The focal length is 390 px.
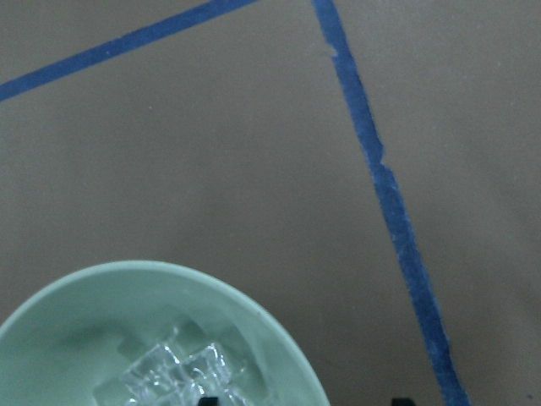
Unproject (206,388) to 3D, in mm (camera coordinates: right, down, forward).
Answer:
(-28, 81, 170)

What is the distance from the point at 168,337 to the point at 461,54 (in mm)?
181

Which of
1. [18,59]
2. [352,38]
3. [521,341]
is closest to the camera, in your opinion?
[521,341]

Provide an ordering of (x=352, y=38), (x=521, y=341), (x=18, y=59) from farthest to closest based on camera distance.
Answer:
(x=18, y=59) → (x=352, y=38) → (x=521, y=341)

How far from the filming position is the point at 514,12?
174 mm

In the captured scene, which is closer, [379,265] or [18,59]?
[379,265]

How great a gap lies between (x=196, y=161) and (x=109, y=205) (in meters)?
0.050

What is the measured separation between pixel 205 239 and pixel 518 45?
6.52 inches

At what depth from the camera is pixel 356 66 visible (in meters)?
0.183

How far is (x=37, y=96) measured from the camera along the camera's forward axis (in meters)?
0.213

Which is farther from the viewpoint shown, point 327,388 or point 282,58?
point 282,58

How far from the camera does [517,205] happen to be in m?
0.164

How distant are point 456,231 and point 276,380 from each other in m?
0.098

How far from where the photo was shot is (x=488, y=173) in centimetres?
16.7

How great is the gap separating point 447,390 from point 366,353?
0.114 ft

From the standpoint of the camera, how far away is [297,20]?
0.191 meters

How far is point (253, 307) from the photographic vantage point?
0.487 feet

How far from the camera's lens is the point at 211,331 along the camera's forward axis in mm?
170

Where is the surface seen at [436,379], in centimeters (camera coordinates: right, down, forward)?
(6.8, 7.3, 16.1)

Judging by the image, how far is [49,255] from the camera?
0.655 ft

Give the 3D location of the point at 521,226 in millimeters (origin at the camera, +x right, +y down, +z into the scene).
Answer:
(104, 10, 162)

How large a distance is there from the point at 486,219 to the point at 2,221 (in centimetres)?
23.7
